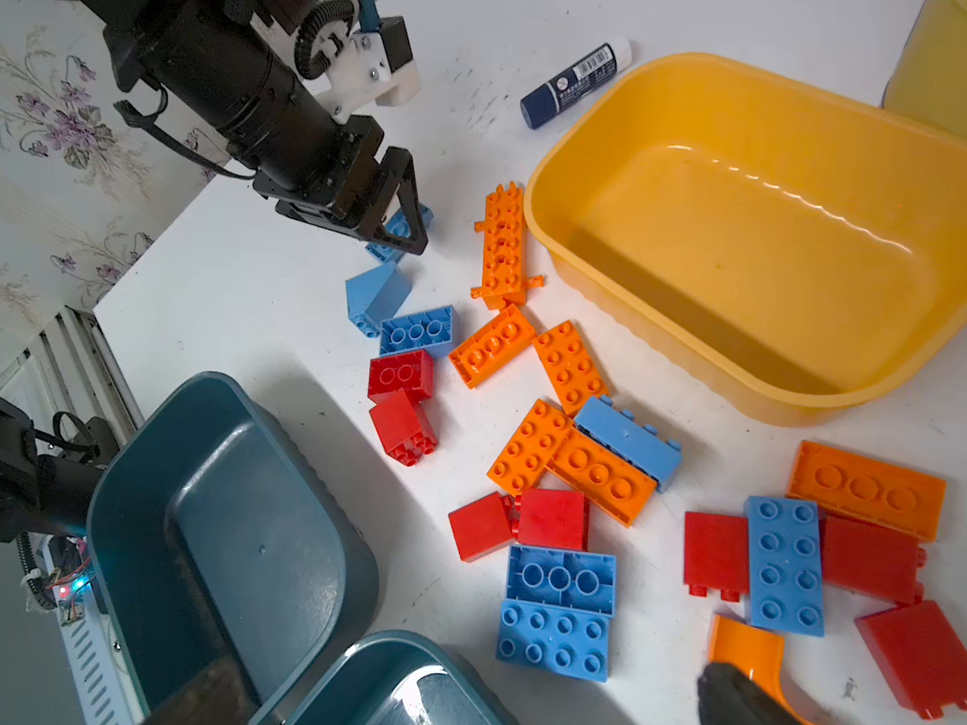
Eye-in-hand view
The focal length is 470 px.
1. gripper aperture needed for the orange lego at 874,492? Tell me briefly.
About 32 millimeters across.
2. Distance from the blue brick at 781,523 to the yellow tub at 795,235? Tell me briefly.
About 186 millimeters apart.
3. Which lies at the greater depth: the orange lego at 874,492 or the blue glue stick at 604,62? Answer in a sentence.
I think the blue glue stick.
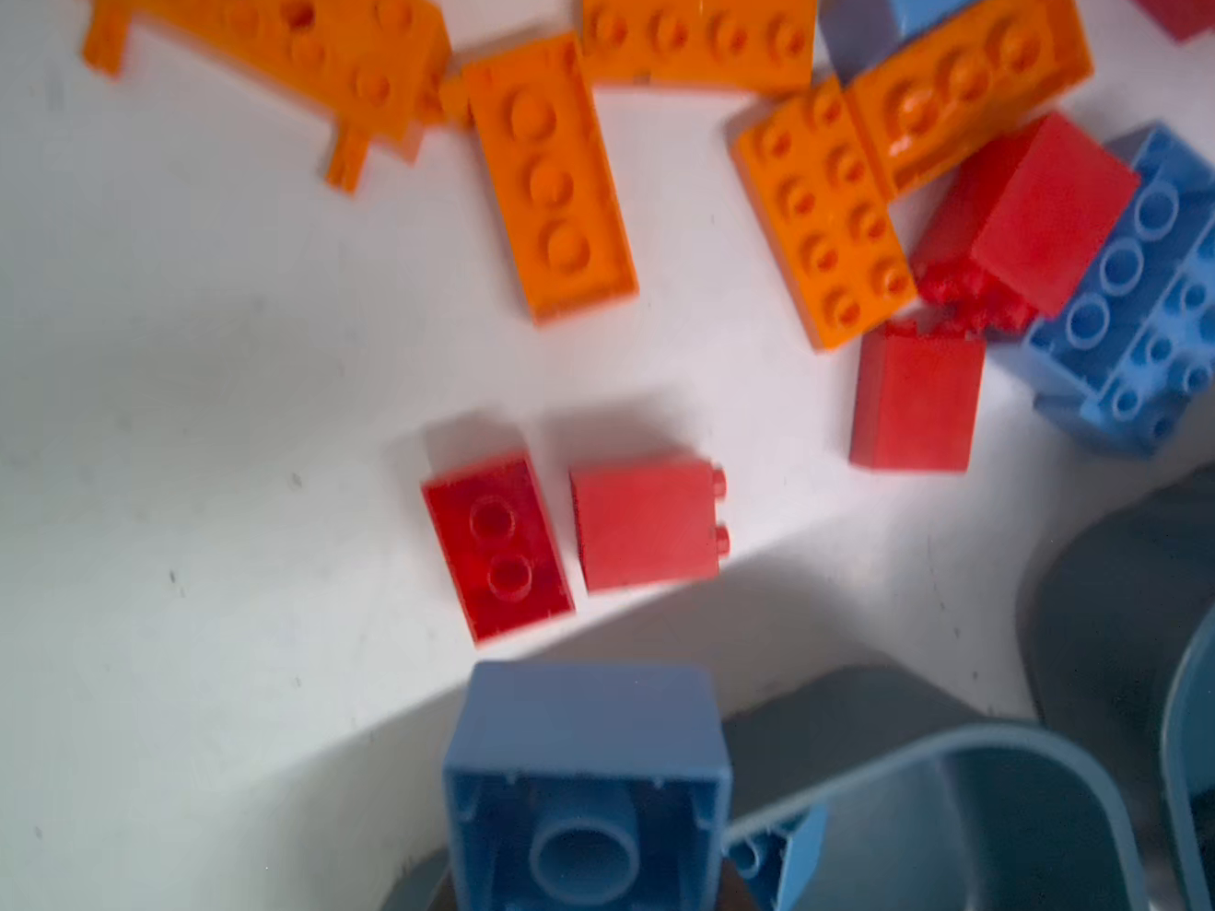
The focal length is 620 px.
4. gripper aperture needed for the red lego brick at 489,517? Tell me briefly.
About 31 millimeters across.
5. Distance from the blue brick at 588,774 to the red lego brick at 489,517? Tell me briefly.
About 120 millimeters apart.
6. Which lies at the greater depth: the blue brick at 588,774 or the red lego brick at 489,517? Answer in a sentence.
I think the red lego brick.
